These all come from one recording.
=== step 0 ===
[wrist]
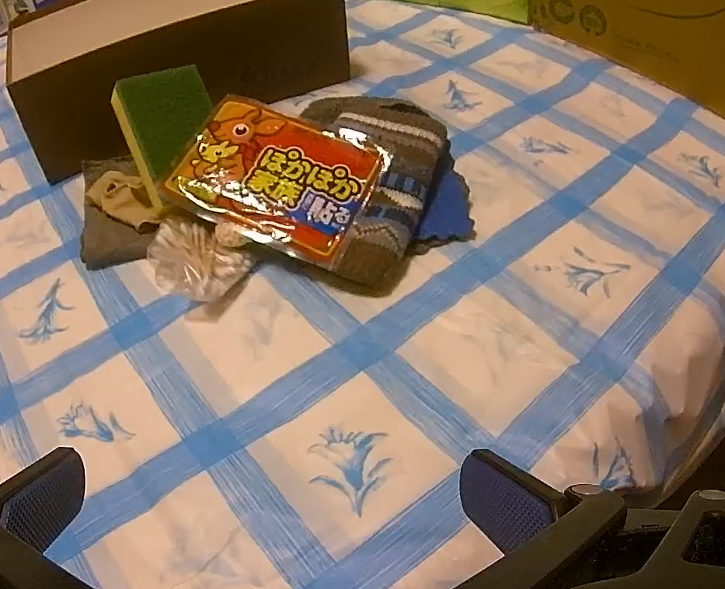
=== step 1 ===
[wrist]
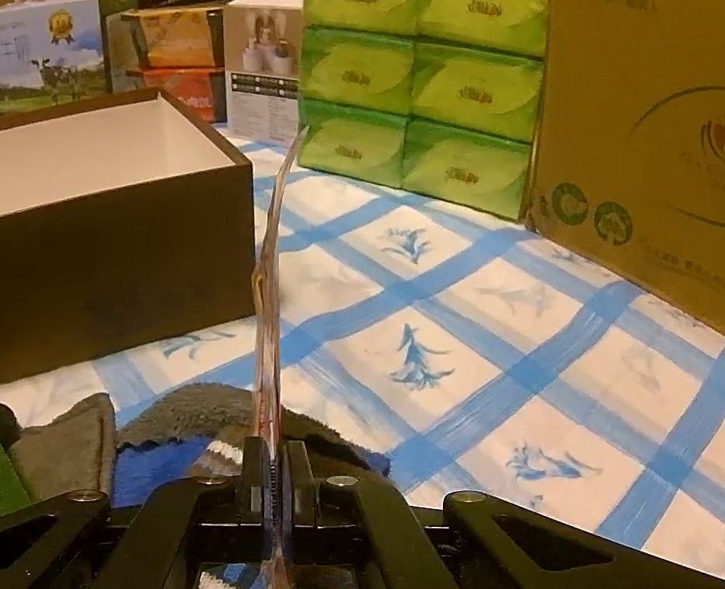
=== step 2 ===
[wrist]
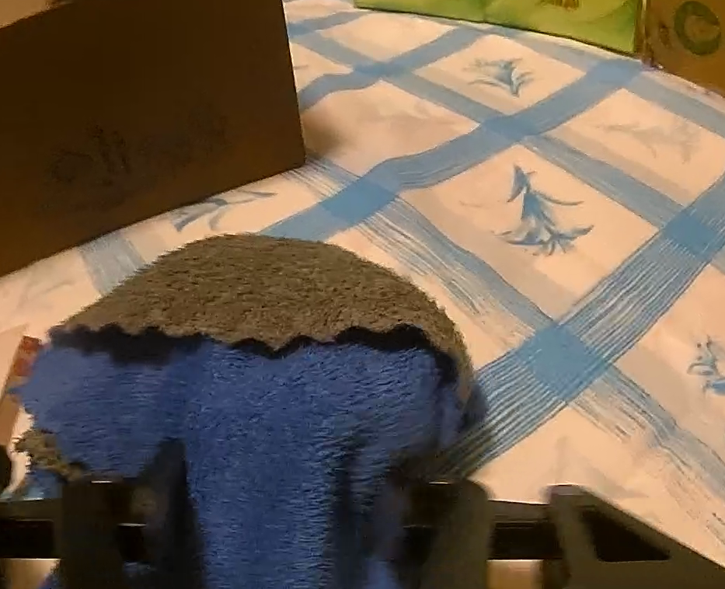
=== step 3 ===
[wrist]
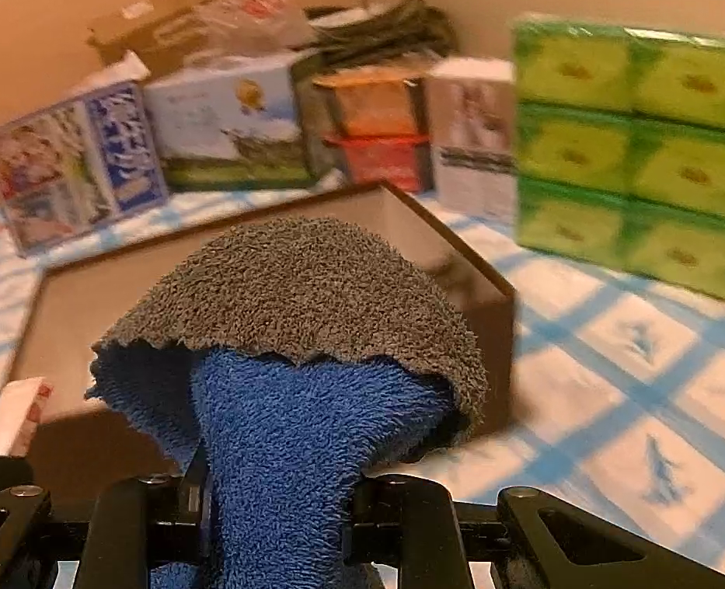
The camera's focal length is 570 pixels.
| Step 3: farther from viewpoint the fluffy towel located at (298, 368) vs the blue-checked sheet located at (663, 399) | The blue-checked sheet |
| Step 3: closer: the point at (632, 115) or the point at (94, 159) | The point at (632, 115) |
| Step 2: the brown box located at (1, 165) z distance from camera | 22 cm |
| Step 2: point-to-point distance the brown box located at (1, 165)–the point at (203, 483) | 20 cm |
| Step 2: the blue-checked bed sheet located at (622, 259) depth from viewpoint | 23 cm |
